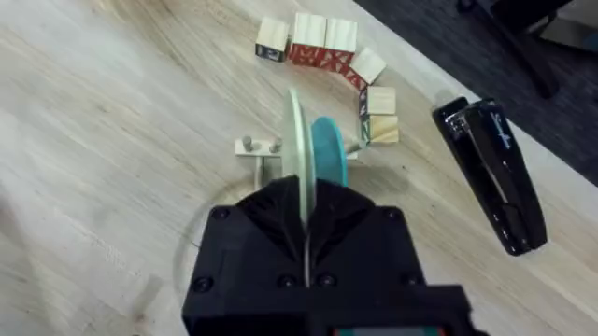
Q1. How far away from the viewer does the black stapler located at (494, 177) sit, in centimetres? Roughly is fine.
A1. Roughly 35 cm.

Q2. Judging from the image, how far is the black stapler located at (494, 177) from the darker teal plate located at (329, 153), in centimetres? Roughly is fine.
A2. Estimated: 20 cm.

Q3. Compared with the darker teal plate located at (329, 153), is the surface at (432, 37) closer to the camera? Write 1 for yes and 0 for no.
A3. 0

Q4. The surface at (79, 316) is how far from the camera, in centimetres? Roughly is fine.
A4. About 32 cm.

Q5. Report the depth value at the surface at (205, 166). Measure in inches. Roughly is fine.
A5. The surface at (205, 166) sits about 14 in away.

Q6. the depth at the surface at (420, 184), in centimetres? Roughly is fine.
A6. It's 38 cm away.

